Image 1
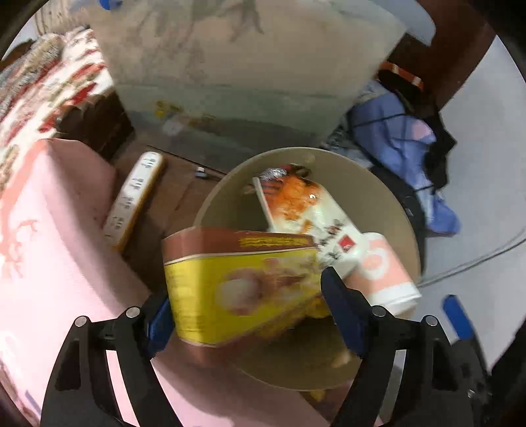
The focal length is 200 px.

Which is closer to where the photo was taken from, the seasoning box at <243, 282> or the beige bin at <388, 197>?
The seasoning box.

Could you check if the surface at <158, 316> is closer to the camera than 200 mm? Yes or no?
Yes.

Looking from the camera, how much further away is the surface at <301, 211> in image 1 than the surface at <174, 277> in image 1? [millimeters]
Roughly 93 mm.

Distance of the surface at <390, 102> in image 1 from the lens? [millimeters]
Roughly 335 mm.

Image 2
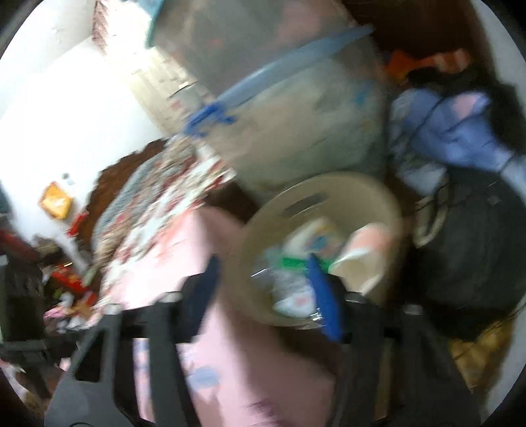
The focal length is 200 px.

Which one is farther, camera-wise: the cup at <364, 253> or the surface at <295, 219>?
The surface at <295, 219>.

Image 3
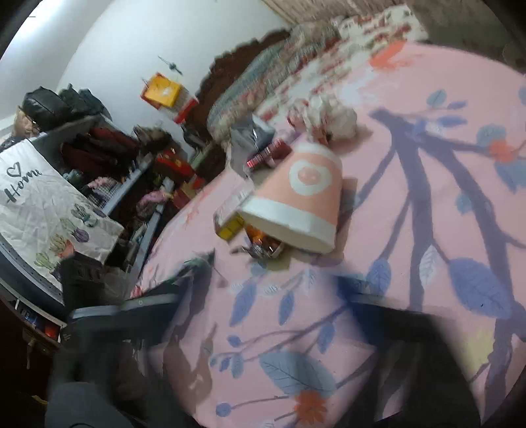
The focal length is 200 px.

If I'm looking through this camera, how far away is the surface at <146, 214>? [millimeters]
Roughly 1547 mm.

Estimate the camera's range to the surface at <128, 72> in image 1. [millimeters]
Roughly 195 mm.

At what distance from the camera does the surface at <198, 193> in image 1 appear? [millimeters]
Roughly 389 mm.

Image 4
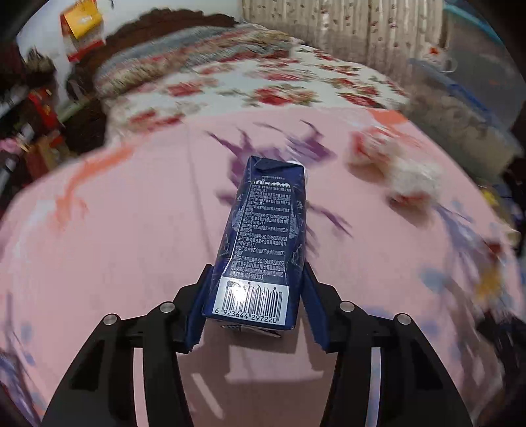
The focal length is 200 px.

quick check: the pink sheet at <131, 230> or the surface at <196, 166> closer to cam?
The pink sheet at <131, 230>.

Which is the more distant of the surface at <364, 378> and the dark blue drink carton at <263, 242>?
The dark blue drink carton at <263, 242>.

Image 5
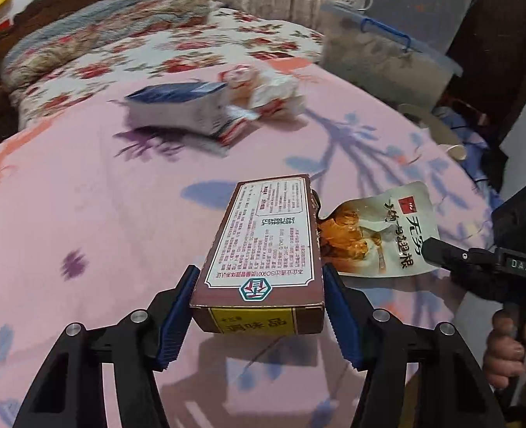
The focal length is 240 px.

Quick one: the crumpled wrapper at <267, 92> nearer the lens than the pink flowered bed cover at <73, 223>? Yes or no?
No.

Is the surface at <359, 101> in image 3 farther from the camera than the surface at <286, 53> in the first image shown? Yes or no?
Yes.

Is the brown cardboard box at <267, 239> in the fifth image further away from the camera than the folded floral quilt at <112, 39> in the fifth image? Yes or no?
No.

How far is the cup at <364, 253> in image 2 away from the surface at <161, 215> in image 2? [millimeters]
Roughly 1070 mm.

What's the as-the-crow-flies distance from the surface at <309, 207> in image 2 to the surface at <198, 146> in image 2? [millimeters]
Roughly 1456 mm.

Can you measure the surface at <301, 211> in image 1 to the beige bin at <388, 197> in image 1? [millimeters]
Roughly 103 mm.

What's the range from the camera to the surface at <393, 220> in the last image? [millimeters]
Roughly 176 mm.

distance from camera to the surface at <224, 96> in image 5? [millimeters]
Roughly 237 mm.

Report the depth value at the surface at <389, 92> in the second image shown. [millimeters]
Roughly 447 mm.

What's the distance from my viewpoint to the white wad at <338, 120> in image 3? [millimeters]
Roughly 195 mm.

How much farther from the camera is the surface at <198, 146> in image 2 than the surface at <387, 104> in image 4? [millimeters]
944 mm.

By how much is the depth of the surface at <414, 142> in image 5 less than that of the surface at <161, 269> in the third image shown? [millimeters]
147 mm.

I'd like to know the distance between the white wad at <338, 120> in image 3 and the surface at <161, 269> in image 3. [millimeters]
Roughly 539 mm.

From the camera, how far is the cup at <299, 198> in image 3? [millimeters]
Roughly 149 mm.

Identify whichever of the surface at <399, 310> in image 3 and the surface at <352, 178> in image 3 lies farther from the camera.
The surface at <352, 178> in image 3.

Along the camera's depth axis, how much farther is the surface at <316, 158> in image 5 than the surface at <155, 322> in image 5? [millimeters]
Roughly 200 mm.

